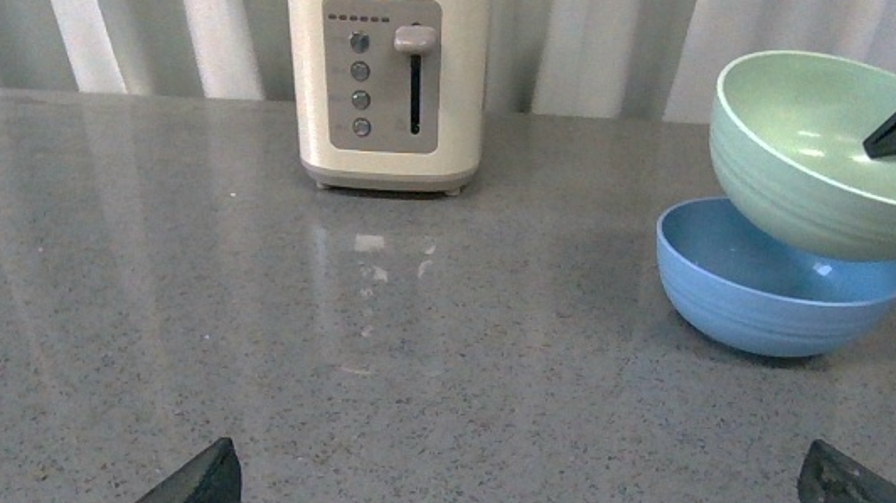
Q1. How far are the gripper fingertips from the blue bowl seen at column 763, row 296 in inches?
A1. 10.9

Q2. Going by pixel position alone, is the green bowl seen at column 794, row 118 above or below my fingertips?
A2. above

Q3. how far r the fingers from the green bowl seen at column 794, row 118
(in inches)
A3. 14.3

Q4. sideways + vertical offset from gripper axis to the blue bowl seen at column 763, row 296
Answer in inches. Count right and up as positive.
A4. 5.8, -3.4

